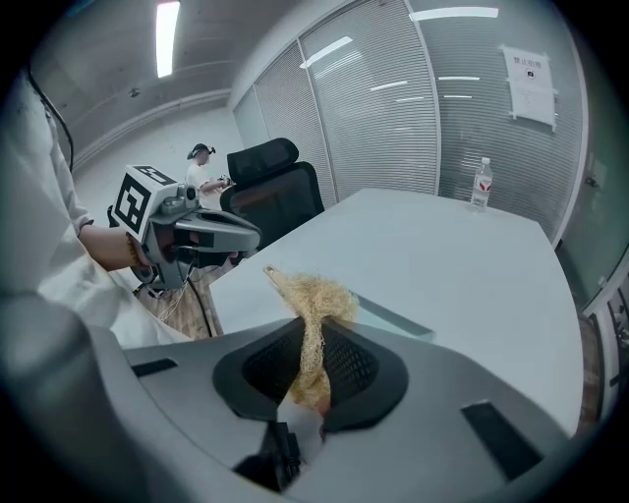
does the scrubber located at 313,300 sit closer to the lens than point 236,273 does
True or false? -> True
In this picture, how far from the camera is point 317,206? Report lengths in centimeters. A rough figure will do. Reply in plain English. -> The estimated depth of point 317,206 from the camera is 78 cm.
Is point 297,375 at a shallower depth than point 263,369? True or false? -> False
